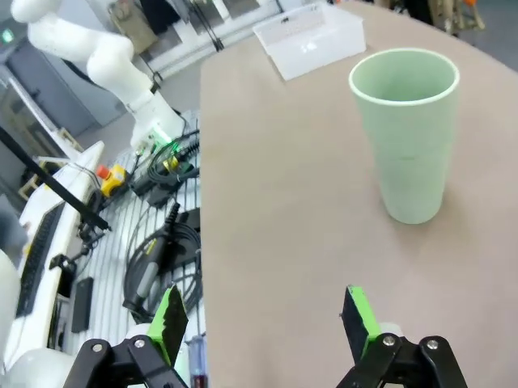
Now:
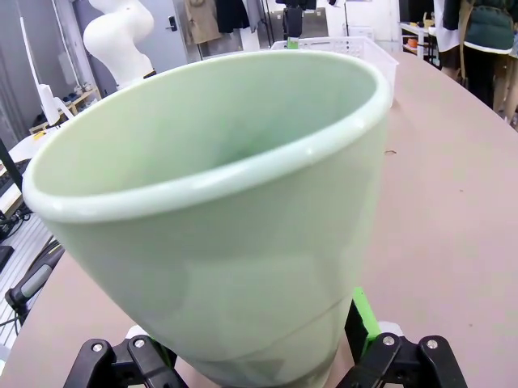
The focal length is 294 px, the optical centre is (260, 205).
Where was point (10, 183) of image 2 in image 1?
[52, 230]
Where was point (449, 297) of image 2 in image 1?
[453, 138]
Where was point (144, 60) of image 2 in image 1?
[143, 75]
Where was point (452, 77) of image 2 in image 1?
[387, 2]
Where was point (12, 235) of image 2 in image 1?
[82, 270]
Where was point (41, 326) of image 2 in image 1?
[225, 268]
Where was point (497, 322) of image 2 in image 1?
[484, 143]
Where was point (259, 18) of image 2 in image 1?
[188, 8]
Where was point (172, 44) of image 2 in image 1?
hidden
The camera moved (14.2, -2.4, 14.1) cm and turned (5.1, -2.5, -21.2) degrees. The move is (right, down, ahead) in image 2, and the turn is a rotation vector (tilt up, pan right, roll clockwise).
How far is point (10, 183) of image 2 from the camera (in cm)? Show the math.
Match in image 1: (52, 230)
Lens distortion: too large to triangulate
Depth by eye ~ 67.3 cm
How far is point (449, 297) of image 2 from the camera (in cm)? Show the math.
Match in image 1: (453, 138)
Lens distortion: too large to triangulate
Depth by eye ~ 16.8 cm
